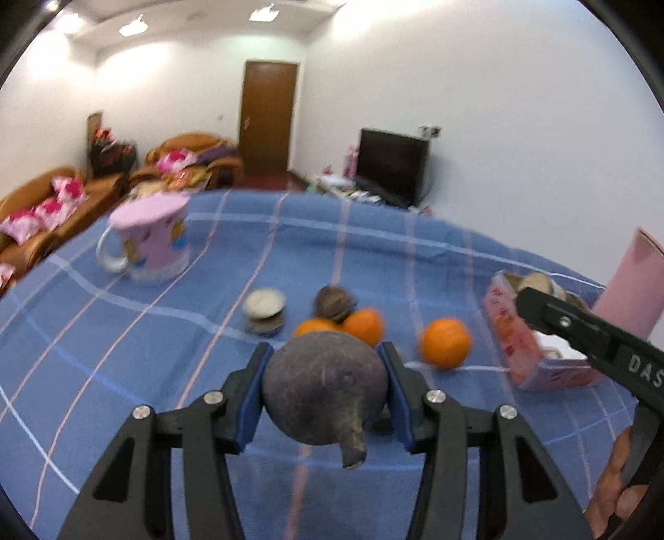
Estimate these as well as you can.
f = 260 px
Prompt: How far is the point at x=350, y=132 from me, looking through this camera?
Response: 89.3 inches

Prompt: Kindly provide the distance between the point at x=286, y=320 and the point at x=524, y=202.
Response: 50.9 inches

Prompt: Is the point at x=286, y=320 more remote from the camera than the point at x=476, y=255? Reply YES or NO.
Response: NO

